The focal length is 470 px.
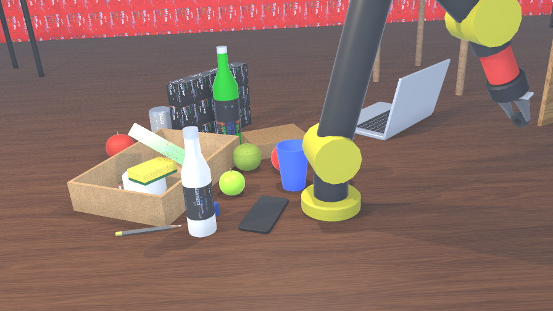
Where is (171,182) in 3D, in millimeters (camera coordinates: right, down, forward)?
(-275, 72, 1223)

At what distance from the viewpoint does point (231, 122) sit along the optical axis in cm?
140.7

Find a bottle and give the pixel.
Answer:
(197, 187)

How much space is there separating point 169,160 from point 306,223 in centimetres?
38.5

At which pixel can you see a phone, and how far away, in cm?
(263,215), 103.9 cm

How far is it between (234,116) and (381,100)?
2.228 ft

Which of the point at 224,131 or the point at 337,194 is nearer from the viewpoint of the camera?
the point at 337,194

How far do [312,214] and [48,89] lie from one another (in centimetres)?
174.8

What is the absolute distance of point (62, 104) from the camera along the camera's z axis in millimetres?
1980

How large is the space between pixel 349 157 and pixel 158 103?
117.3cm

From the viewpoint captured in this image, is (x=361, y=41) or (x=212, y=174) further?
(x=212, y=174)

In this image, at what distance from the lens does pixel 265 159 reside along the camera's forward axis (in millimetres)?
1343

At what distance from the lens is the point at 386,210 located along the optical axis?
3.436ft

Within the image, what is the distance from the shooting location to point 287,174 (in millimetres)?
1134

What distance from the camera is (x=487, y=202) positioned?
41.68 inches

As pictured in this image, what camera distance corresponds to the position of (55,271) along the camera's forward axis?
895 millimetres

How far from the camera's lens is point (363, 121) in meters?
1.56

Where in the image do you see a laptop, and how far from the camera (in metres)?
(405, 103), 1.424 metres

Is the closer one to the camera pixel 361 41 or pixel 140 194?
pixel 361 41

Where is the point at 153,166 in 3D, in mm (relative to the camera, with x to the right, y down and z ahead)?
(-297, 26, 1131)
